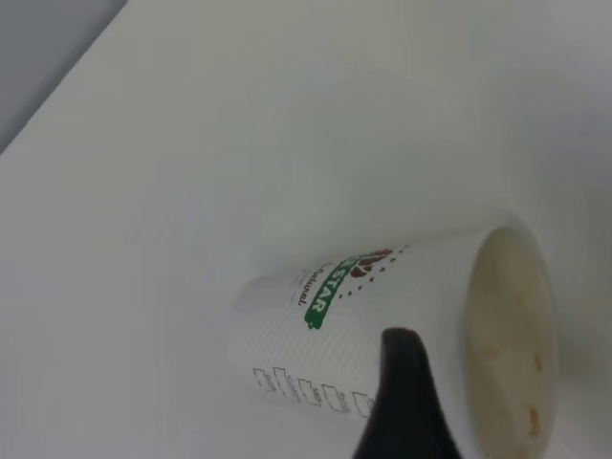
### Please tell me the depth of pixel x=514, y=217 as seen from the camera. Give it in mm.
275 mm.

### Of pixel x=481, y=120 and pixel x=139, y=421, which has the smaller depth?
Pixel x=481, y=120.

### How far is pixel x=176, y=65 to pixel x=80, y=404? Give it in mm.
248 mm.

